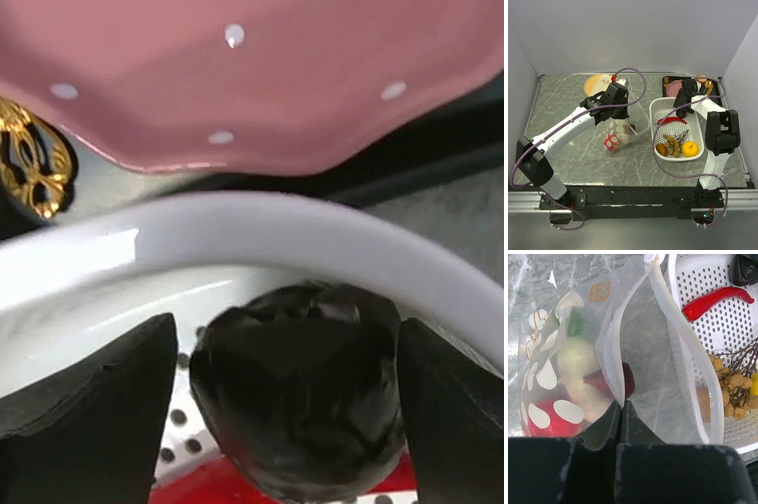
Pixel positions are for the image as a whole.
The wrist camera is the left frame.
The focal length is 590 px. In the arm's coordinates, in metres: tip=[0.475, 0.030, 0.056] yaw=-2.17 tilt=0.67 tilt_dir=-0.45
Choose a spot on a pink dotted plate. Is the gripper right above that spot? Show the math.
Pink dotted plate: pixel (248, 24)
Where the gripper would land: (282, 331)
Error right in the image ~ -0.014 m
Error up in the image ~ 0.079 m
Image right, in the arm's axes = (cos(yaw), sin(yaw)) = (cos(-2.17), sin(-2.17)) = (-0.564, -0.826)
Image up, in the arm's axes = (-sin(yaw), cos(yaw)) = (0.826, -0.564)
Move = error right * image right + error up * image up = -0.014 * (-0.564, -0.826) + 0.079 * (0.826, -0.564) = (0.073, -0.033) m
New position = tip + move = (0.475, 0.030) + (0.073, -0.033) = (0.548, -0.003) m
Length of the move = sqrt(0.073**2 + (-0.033)**2) = 0.080 m
Lined up (within 0.02 m)? 0.080 >= 0.02, so no
